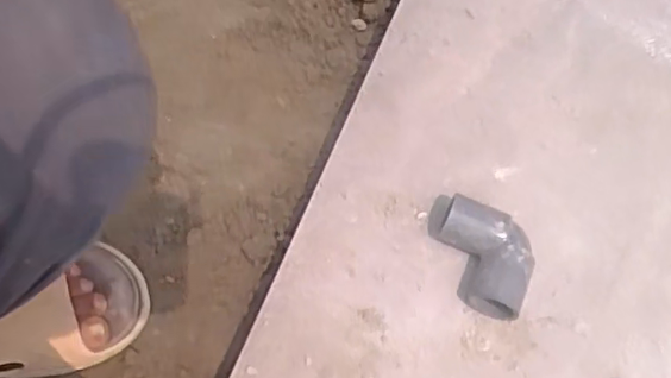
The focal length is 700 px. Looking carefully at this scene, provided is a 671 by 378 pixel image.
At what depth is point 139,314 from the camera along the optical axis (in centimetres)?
54.7

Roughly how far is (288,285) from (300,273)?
0.043 ft

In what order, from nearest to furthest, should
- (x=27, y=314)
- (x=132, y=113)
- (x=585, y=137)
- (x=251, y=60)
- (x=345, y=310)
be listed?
(x=132, y=113) → (x=27, y=314) → (x=345, y=310) → (x=585, y=137) → (x=251, y=60)

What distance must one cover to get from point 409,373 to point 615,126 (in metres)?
0.30

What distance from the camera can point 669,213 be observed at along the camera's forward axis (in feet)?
1.99

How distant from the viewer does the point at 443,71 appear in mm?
648

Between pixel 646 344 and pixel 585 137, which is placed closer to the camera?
pixel 646 344

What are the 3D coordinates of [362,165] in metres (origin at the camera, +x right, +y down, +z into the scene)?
(0.023, -0.020, 0.596)

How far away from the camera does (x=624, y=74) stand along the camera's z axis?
65.6 centimetres

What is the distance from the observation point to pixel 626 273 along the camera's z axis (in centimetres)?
58.1

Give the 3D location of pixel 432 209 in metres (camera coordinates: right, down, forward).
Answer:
(0.080, 0.017, 0.581)

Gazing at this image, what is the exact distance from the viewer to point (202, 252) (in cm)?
60.7

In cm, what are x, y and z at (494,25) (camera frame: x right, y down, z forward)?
(15.3, -15.7, 67.5)

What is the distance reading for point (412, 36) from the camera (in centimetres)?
65.5

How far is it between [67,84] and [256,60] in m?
0.48

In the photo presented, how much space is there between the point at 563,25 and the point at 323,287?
1.177ft

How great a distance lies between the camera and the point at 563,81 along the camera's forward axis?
0.65m

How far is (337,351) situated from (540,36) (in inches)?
14.37

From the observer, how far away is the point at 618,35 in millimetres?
680

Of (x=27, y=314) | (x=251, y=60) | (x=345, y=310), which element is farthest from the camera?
(x=251, y=60)

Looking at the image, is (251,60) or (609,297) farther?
(251,60)

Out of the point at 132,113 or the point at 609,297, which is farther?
the point at 609,297

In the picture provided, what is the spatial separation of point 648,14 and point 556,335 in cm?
34.8
